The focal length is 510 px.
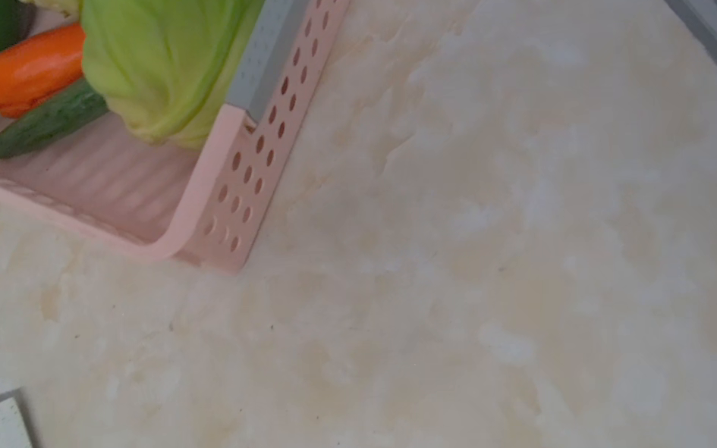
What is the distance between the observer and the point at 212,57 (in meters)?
0.215

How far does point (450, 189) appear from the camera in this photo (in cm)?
25.8

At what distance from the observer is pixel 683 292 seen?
0.231m

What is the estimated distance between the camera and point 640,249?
238 mm

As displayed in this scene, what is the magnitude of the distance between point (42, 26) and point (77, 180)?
0.099m

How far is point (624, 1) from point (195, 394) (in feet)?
0.928

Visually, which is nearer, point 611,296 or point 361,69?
point 611,296

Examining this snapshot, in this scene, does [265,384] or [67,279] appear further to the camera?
[67,279]

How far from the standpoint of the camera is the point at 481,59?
27.2cm

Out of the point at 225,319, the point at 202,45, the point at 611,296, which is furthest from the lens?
the point at 225,319

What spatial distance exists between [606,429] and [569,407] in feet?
0.052

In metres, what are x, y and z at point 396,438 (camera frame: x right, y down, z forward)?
(0.017, 0.093, 0.235)

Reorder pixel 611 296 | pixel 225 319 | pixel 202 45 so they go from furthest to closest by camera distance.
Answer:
pixel 225 319, pixel 611 296, pixel 202 45

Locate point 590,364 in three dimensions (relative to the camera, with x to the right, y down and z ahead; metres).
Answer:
(0.100, 0.058, 0.230)

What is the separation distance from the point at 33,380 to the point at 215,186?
178mm

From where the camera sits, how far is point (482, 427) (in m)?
0.231

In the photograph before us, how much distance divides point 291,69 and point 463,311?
0.133m

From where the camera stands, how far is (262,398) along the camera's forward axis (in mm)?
249

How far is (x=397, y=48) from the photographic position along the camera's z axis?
281 millimetres

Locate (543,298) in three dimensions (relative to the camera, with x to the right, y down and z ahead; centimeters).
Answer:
(8.3, 3.2, 23.9)

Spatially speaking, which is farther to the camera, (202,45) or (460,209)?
(460,209)

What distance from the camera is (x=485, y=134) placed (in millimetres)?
262

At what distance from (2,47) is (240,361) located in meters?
0.224
